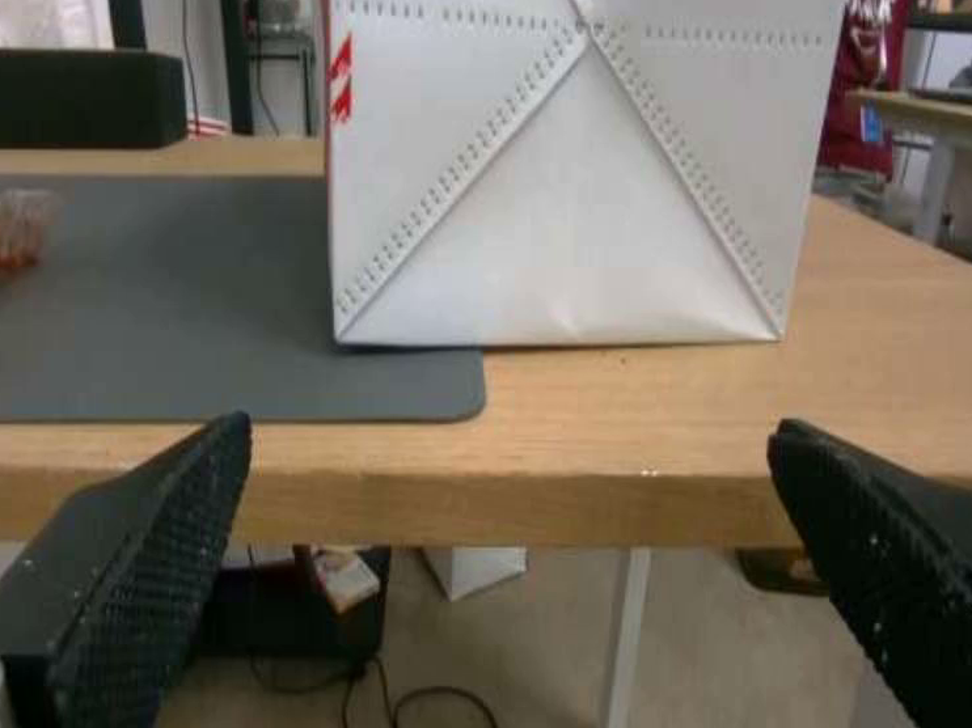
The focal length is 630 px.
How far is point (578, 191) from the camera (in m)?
0.249
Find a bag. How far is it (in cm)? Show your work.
Location: (571, 132)
Edges: (328, 138), (816, 138)
Apparent size = 816 − 328 = 488 px
True size ≈ 19.7 cm
Distance = focal length × true size / apparent size = 630 × 19.7 / 488 = 25.4 cm
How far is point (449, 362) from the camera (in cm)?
24.5
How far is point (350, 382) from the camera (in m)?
0.229
